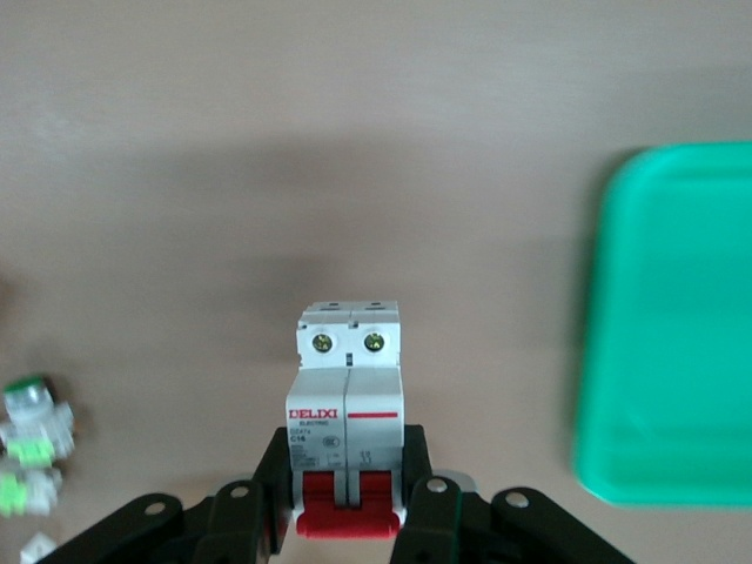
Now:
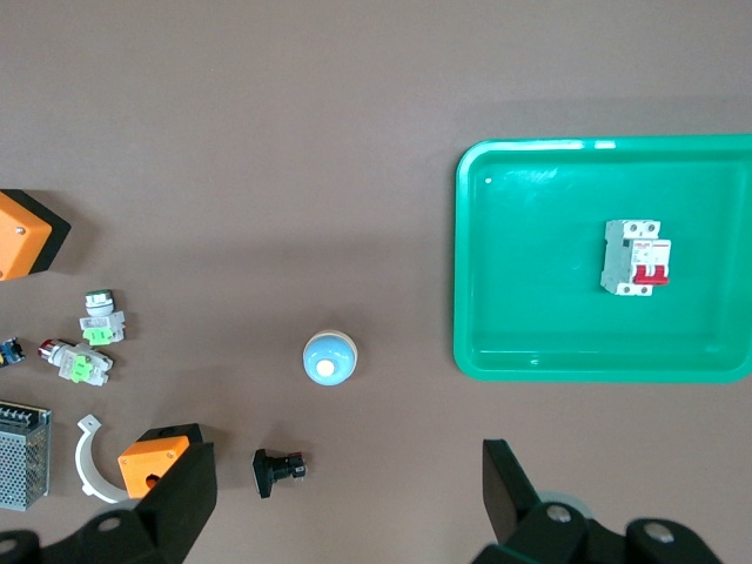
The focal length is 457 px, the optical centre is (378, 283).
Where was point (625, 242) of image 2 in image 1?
out of view
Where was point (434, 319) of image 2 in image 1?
[544, 408]
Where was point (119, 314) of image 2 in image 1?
[63, 412]
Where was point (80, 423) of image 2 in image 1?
[24, 552]
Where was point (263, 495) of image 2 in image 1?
out of view
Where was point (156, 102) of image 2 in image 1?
[80, 75]
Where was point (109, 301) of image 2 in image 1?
[44, 396]
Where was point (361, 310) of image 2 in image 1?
[434, 399]
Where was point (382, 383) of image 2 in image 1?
hidden
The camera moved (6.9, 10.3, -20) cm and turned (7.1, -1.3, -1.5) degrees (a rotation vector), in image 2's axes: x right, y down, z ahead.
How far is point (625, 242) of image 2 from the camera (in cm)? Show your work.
Same point in image 1: out of view, so can't triangulate
Depth: about 46.3 cm
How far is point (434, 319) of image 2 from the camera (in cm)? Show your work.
Same point in image 1: (544, 408)
Lens distortion: small
Corrected for the turn = (544, 408) rotated by (-7.1, 1.3, 1.5) degrees = (559, 478)
Disparity in y = 478 - 319 = 159 px
Pixels from centre = 478 - 283 = 195 px
Depth = (focal length * move down - pixels from centre * move ahead) / disparity = (457 * 10.3 - 195 * (-20)) / 159 = (4707.1 - (-3900)) / 159 = 8607.1 / 159 = 54.1 cm
